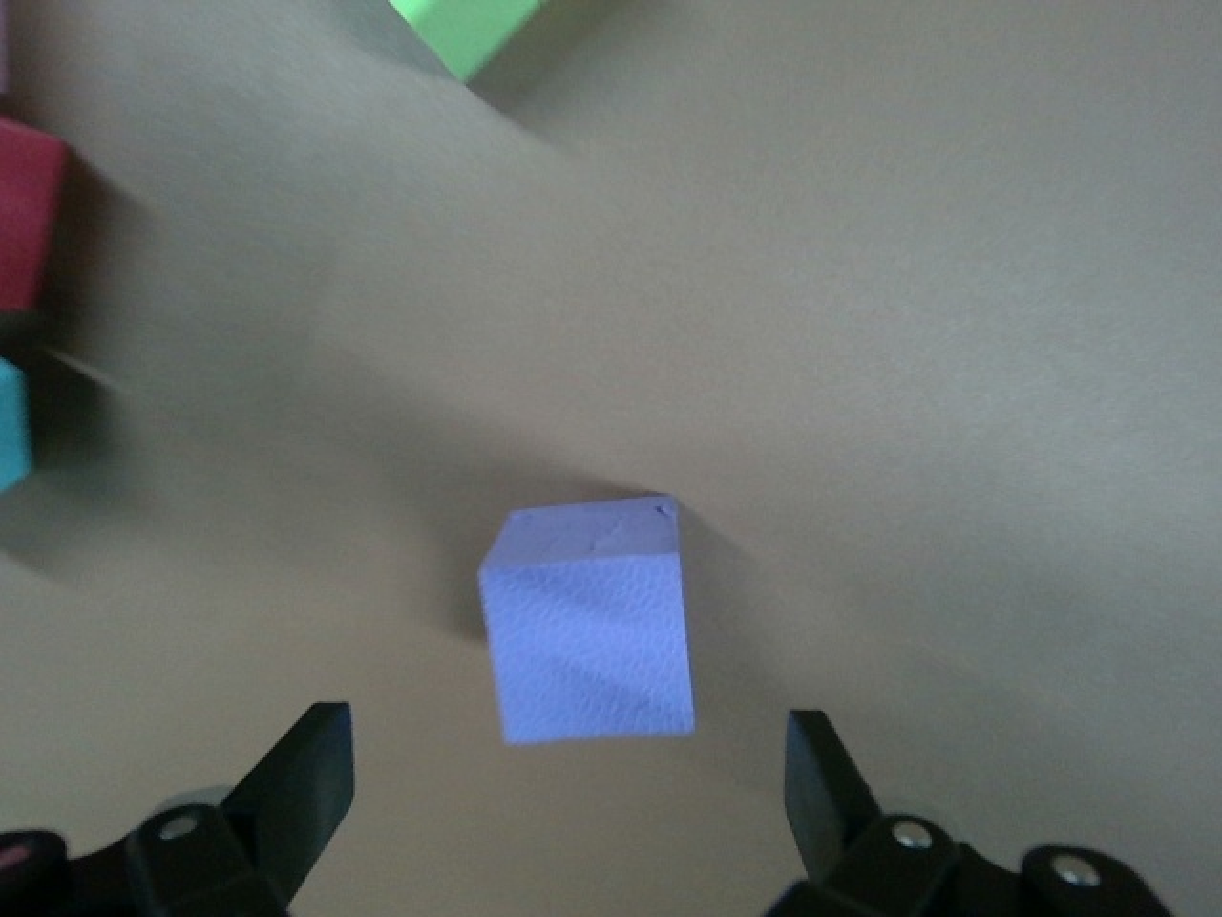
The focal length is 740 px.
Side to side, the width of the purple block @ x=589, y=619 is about 6cm.
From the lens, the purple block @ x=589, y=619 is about 21cm away.
